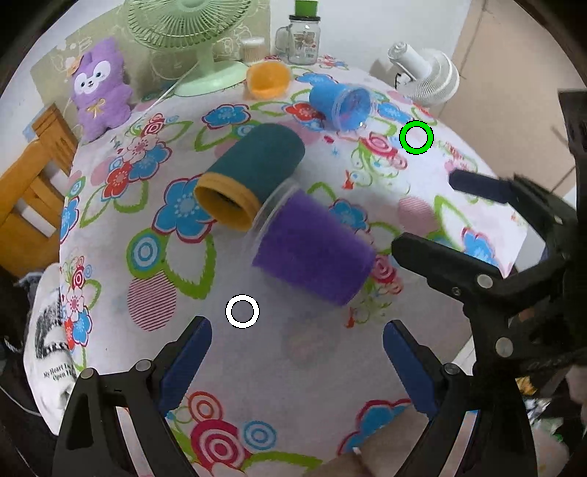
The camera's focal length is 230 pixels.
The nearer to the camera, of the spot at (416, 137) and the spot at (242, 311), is the spot at (242, 311).
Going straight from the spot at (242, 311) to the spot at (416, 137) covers 363 mm.
